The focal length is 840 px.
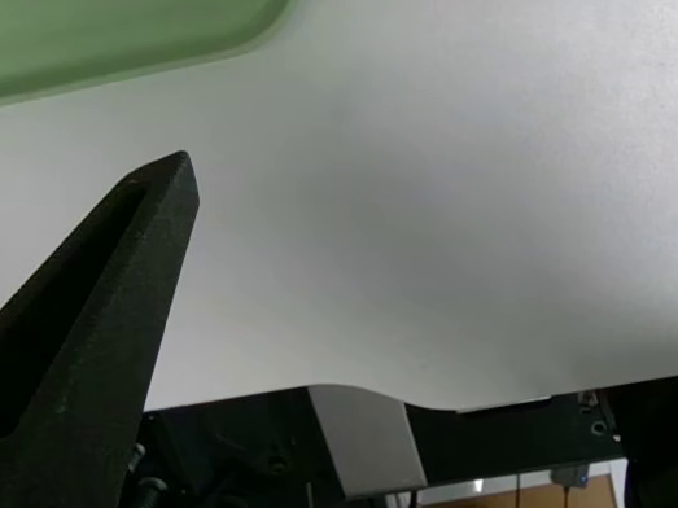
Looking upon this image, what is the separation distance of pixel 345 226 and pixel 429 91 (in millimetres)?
62

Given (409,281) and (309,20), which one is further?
(409,281)

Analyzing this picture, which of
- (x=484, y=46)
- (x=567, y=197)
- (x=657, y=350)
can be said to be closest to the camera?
(x=484, y=46)

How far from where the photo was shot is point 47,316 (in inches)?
3.71

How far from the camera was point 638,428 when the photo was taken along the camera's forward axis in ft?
1.160

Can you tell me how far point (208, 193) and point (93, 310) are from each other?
232mm

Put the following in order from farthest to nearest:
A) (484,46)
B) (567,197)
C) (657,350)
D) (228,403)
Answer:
(228,403) → (657,350) → (567,197) → (484,46)

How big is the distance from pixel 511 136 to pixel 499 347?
0.295 feet

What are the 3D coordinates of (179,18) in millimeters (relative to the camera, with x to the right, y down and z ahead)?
(-53, -80, 291)

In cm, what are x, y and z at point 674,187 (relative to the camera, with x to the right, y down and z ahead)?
(12.3, -2.4, 29.4)

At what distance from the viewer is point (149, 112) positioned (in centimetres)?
31.0

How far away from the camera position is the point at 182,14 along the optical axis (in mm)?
291

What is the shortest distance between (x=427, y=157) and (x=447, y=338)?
7.8 cm

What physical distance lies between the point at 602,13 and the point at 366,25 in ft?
0.261

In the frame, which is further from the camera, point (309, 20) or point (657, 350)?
point (657, 350)

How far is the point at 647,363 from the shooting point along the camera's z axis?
1.085ft

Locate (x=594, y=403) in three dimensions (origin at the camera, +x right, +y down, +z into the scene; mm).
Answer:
(146, 85, 470)

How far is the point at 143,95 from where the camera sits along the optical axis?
1.009 ft

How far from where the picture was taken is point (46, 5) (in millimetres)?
296

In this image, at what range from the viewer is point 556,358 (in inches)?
13.19

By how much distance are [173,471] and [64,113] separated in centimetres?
28.6

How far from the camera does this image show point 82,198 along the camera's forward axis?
1.085 ft
